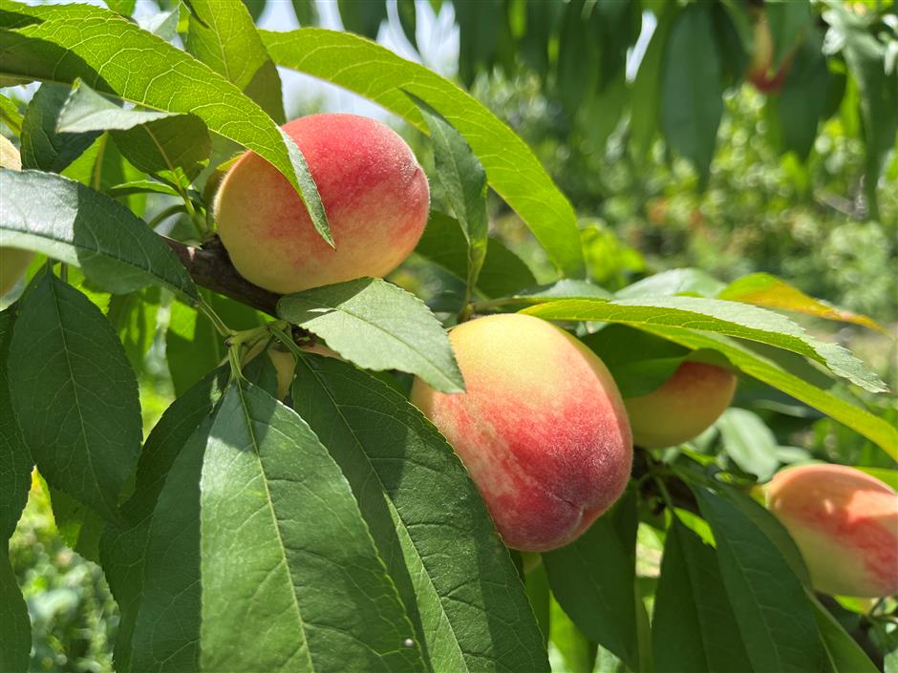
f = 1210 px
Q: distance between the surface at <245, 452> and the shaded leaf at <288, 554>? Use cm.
About 2.7 cm apart.
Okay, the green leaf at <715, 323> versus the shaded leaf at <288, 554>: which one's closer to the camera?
The shaded leaf, it seems.
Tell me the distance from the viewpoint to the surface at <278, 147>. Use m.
Roughly 0.288 m.
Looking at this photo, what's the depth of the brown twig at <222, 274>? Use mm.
343 mm from the camera.
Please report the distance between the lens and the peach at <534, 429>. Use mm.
The peach at <534, 429> sits about 321 mm away.
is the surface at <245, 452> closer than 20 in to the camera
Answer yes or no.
Yes.
